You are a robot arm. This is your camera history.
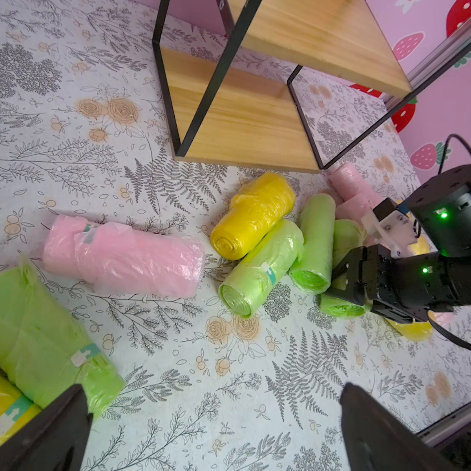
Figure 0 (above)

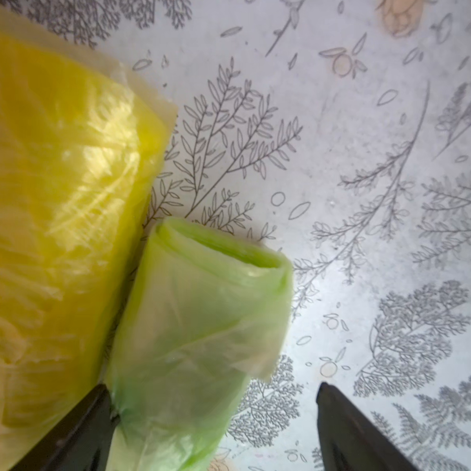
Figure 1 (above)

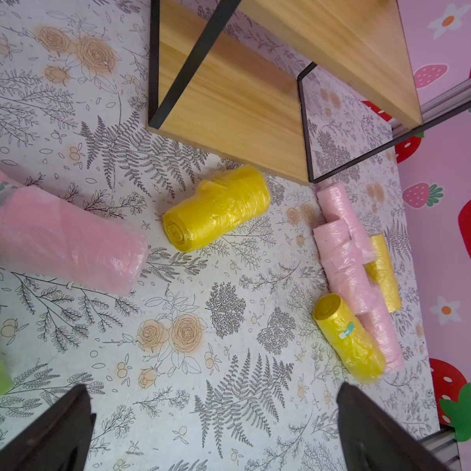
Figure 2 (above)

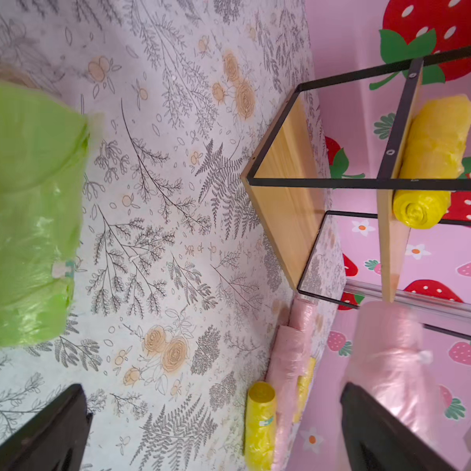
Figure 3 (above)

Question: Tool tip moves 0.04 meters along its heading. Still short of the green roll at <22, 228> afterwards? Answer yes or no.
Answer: Yes

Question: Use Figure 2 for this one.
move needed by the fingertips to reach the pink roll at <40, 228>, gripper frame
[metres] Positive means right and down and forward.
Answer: (-0.13, -0.01, 0.12)

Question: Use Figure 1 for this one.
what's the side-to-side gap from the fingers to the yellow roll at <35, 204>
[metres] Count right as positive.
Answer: -0.05

